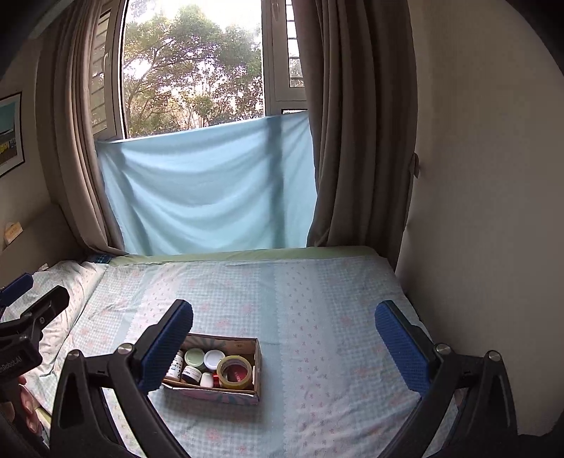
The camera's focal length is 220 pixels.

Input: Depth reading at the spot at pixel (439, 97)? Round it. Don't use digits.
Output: fifty-five centimetres
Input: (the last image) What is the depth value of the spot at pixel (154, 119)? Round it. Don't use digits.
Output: ninety centimetres
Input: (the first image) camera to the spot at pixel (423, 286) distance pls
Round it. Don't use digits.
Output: eighty-six centimetres
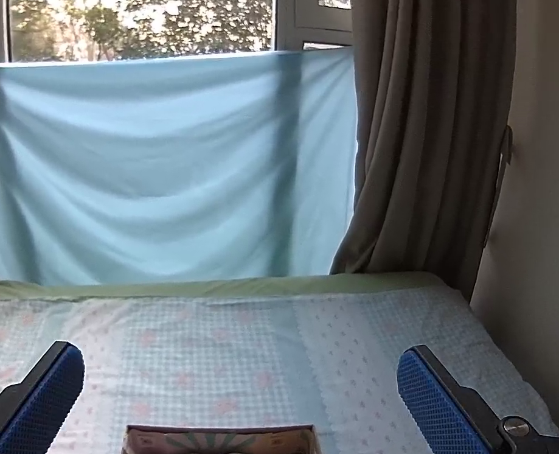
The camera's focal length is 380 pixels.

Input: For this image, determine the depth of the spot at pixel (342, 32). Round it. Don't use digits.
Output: one hundred two centimetres
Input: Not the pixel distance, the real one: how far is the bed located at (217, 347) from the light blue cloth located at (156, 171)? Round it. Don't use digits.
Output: fifty-eight centimetres
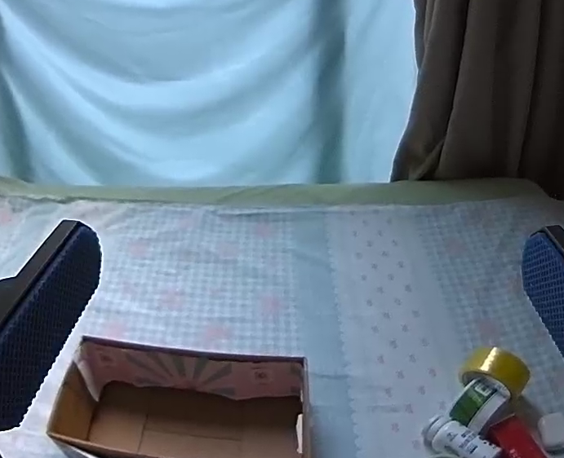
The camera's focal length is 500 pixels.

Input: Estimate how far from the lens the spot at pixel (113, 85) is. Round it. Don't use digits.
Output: one hundred twenty-three centimetres
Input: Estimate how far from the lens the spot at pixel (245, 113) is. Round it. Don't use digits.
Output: one hundred twenty-seven centimetres
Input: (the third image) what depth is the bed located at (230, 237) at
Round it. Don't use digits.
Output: one hundred one centimetres
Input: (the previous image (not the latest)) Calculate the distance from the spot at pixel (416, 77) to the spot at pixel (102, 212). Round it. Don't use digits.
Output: one hundred two centimetres
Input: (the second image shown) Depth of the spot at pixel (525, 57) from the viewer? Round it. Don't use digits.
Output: eighty-five centimetres
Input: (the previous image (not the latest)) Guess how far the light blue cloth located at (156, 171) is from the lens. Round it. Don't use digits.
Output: one hundred ten centimetres
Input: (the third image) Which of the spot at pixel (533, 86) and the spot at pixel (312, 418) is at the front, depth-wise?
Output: the spot at pixel (312, 418)
